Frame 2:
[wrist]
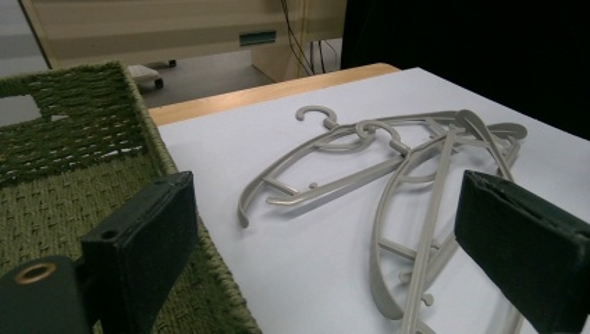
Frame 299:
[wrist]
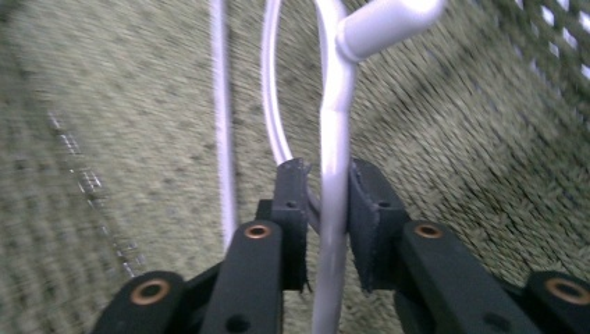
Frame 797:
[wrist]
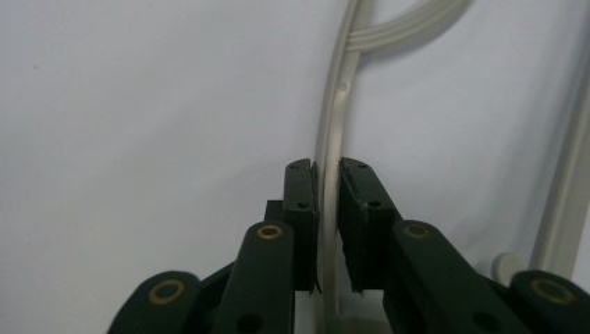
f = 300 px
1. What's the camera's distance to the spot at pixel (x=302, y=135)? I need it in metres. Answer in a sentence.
The distance between the lens and the spot at pixel (x=302, y=135) is 0.119 m.
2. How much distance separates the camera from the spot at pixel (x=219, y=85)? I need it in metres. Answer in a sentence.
In this image, the depth of the spot at pixel (x=219, y=85) is roughly 0.126 m.
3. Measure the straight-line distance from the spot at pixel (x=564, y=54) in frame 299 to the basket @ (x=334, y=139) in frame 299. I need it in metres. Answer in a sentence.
The straight-line distance between the spot at pixel (x=564, y=54) in frame 299 and the basket @ (x=334, y=139) in frame 299 is 0.123 m.
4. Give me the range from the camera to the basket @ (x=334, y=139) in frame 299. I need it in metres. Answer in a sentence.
The camera sees the basket @ (x=334, y=139) in frame 299 at a depth of 0.092 m.
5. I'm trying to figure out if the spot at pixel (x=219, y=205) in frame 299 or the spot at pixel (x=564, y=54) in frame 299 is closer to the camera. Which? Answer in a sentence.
In the depth comparison of the spot at pixel (x=219, y=205) in frame 299 and the spot at pixel (x=564, y=54) in frame 299, the closer one is the spot at pixel (x=564, y=54) in frame 299.
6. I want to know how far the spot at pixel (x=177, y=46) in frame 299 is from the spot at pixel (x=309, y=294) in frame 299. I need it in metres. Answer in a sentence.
The distance separating the spot at pixel (x=177, y=46) in frame 299 and the spot at pixel (x=309, y=294) in frame 299 is roughly 0.170 m.
